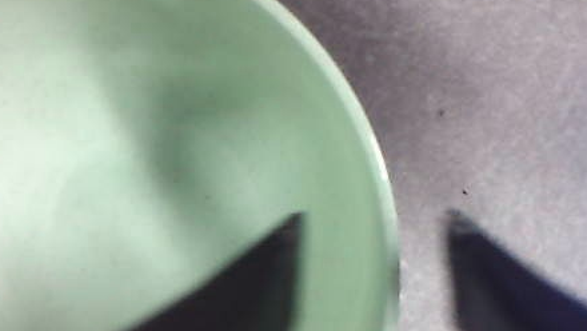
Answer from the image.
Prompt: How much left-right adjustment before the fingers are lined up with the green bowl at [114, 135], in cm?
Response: 9 to the left

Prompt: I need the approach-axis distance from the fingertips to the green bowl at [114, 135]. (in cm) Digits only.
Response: 7

